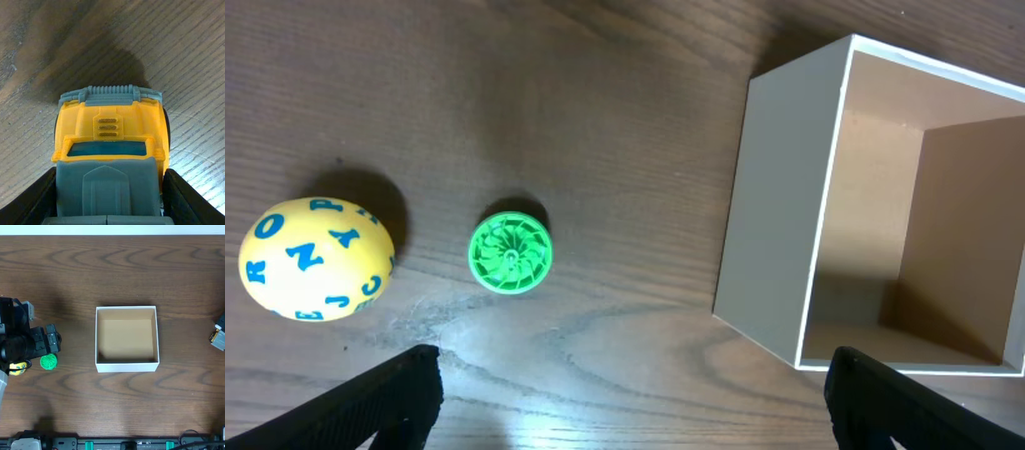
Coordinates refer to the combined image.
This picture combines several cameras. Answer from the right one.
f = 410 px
1. how far is the hand from the green wheel at <511, 254> at the finger tips
6.8 inches
2. Quick one: is the lettered ball at <316, 260> leftward of the tool tip? Reply YES or NO.
YES
3. By how much should the gripper move forward to bring its tips level with the lettered ball at <316, 260>?
3.6 inches
